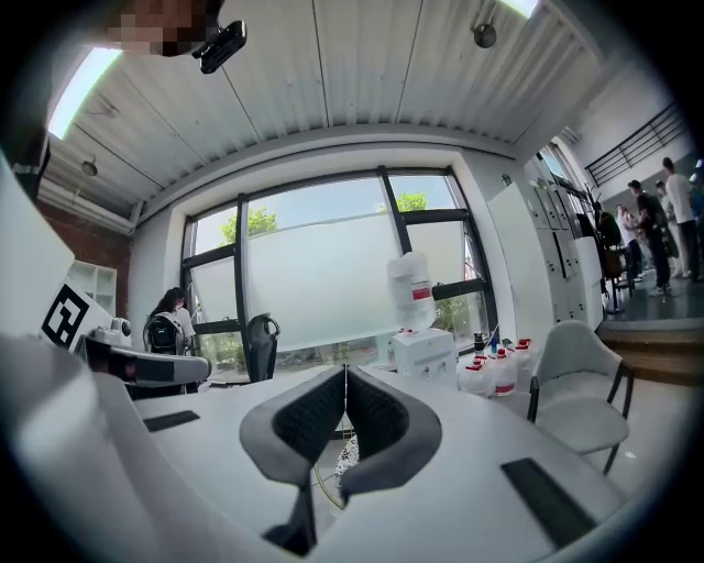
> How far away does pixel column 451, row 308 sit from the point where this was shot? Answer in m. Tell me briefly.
Relative to the camera, pixel column 451, row 308 sits at a depth of 1.60 m.
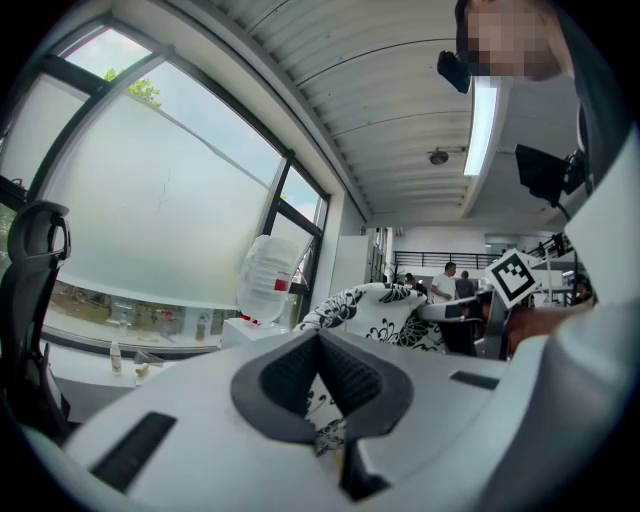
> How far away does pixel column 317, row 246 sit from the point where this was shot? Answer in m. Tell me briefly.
Relative to the camera, pixel column 317, row 246 sits at a depth of 2.07 m.
